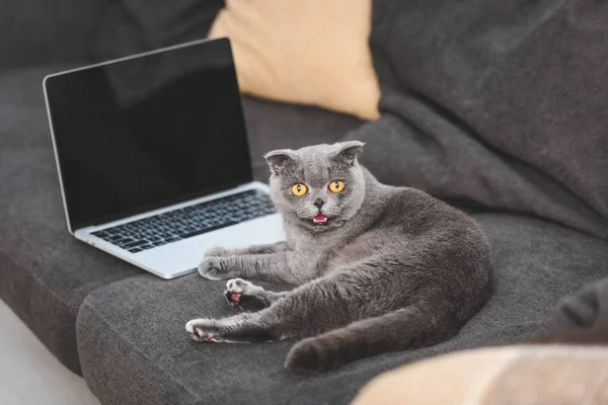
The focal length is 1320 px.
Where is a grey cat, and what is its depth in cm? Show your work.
Location: (350, 265)
Endpoints: (201, 274), (486, 253)
Apparent size = √((486 − 201)² + (274 − 253)²) = 286 px
Real size ≈ 31.6 cm
Depth = focal length × real size / apparent size = 1320 × 31.6 / 286 = 145.8 cm
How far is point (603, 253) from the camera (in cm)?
156.6
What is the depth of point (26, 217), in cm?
180.8
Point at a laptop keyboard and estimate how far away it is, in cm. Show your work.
Location: (187, 221)
Endpoints: (98, 237), (271, 203)
Apparent size = √((271 − 98)² + (237 − 203)²) = 176 px
Real size ≈ 22.9 cm
Depth = focal length × real size / apparent size = 1320 × 22.9 / 176 = 171.7 cm
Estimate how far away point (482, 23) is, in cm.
174.0
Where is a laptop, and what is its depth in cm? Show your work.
Location: (158, 158)
Endpoints: (95, 65), (217, 245)
Apparent size = √((217 − 95)² + (245 − 65)²) = 217 px
Real size ≈ 28.9 cm
Depth = focal length × real size / apparent size = 1320 × 28.9 / 217 = 175.8 cm
